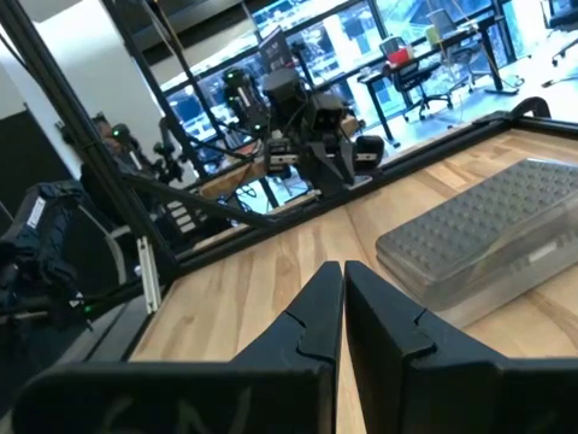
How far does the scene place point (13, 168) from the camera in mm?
2811

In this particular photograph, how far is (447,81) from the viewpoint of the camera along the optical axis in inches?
162.19

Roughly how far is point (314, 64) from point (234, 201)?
9.304 feet

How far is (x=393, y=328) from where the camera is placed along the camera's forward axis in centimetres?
6.7

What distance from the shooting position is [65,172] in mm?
2892

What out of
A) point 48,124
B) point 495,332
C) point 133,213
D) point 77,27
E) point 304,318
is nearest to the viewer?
point 304,318

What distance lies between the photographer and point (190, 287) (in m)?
0.740

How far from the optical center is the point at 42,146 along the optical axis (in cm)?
284.3

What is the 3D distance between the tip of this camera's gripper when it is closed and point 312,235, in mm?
585

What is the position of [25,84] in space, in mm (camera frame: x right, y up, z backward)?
(-1835, 922, -2837)

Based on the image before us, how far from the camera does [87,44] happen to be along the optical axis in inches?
136.19

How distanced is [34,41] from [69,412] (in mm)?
807

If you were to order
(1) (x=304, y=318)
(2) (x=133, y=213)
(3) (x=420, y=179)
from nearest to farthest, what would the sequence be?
(1) (x=304, y=318)
(3) (x=420, y=179)
(2) (x=133, y=213)

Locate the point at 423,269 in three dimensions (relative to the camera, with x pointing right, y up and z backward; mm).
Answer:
(116, -45, -332)

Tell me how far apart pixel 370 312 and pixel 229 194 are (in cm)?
175.6

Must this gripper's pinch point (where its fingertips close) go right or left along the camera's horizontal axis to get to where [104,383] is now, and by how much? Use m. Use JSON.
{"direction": "left", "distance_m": 0.033}

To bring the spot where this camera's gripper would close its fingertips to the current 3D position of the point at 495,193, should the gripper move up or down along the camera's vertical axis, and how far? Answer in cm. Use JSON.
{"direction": "up", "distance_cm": 4.2}

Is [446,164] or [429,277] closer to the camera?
[429,277]

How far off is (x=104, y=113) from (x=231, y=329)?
11.694 feet

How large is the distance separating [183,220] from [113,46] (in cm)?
236.8

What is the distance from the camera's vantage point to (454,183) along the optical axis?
0.611 m

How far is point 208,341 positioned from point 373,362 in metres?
0.479

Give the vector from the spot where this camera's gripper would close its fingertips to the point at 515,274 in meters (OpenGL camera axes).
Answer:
(0.173, -0.030, -0.209)

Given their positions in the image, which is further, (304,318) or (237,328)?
(237,328)

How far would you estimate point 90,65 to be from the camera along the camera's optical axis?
11.436 ft

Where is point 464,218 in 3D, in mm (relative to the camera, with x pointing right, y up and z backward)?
(172, -2, -375)

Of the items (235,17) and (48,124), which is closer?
(48,124)
